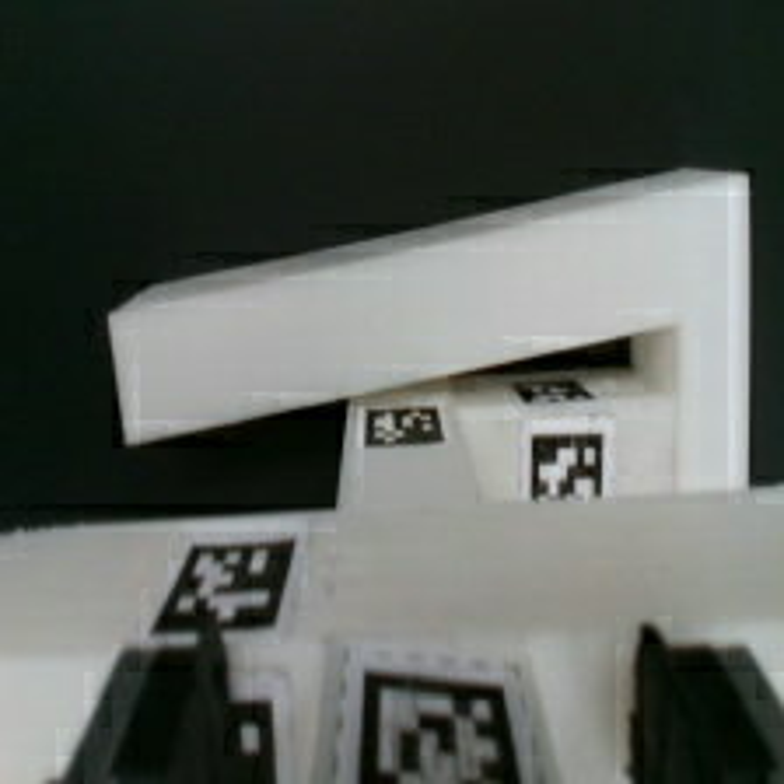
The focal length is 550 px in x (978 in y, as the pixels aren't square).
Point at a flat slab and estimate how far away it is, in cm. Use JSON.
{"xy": [421, 299], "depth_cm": 14.9}
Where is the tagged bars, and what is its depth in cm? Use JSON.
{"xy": [229, 579], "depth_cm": 9.1}
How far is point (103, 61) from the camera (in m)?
0.162
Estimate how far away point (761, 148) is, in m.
0.170
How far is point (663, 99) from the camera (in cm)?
16.7
